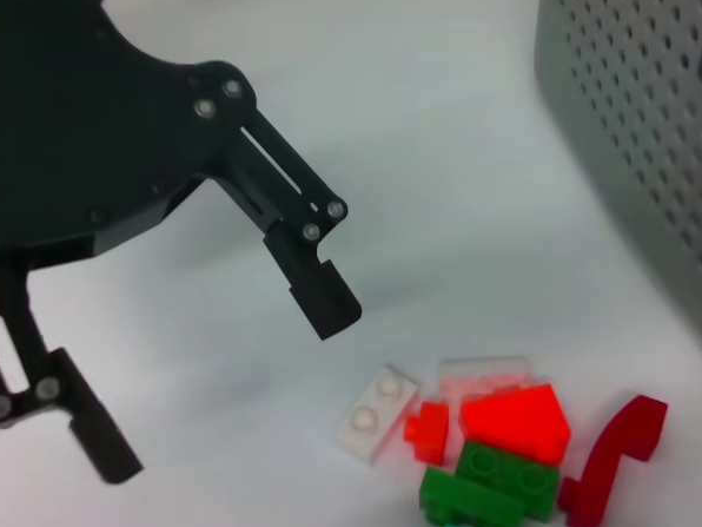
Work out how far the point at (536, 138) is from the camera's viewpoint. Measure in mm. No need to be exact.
328

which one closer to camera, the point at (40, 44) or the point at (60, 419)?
point at (40, 44)

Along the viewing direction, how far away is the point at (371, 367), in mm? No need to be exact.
265

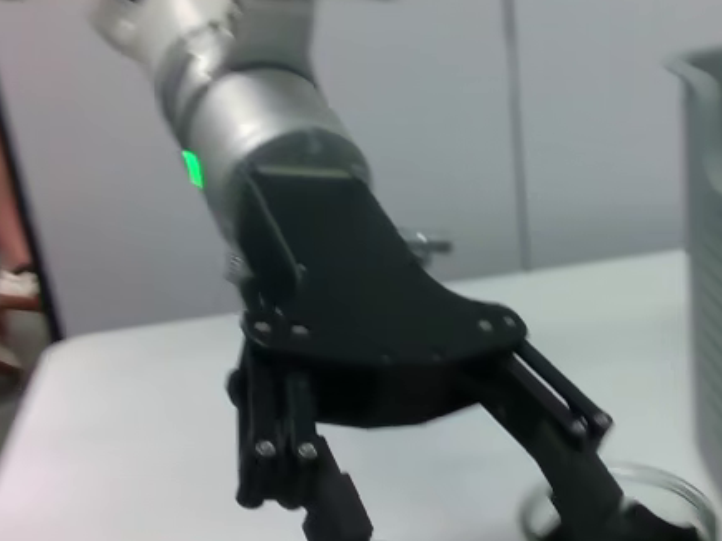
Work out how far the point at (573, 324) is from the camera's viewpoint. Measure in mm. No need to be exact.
653

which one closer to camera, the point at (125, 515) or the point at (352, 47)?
point at (125, 515)

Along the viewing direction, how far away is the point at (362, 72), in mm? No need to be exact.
779

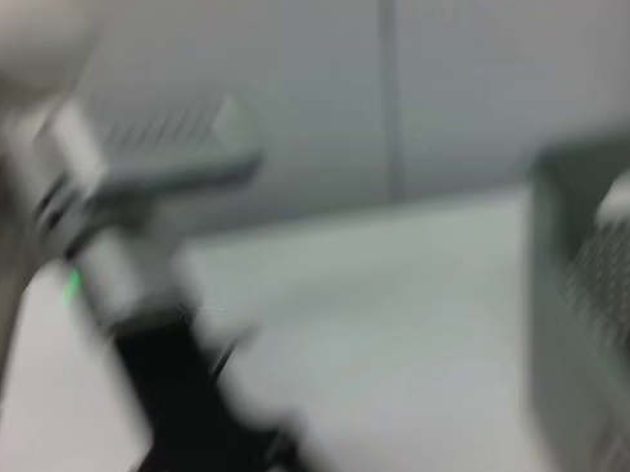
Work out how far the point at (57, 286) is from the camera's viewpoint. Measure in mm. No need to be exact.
663

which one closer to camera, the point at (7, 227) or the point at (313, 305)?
point at (313, 305)

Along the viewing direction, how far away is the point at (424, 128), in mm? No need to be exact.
796

